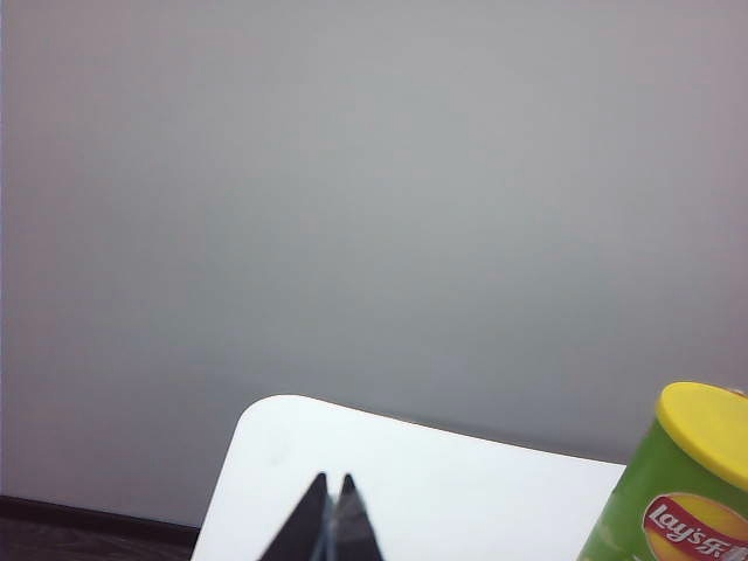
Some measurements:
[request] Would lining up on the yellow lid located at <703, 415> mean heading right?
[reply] yes
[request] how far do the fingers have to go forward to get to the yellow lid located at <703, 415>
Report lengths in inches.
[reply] about 5 in
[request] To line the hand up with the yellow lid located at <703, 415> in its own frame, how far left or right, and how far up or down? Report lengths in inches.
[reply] 6 in to the right, then 4 in down
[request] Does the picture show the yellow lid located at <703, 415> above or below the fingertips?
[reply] above
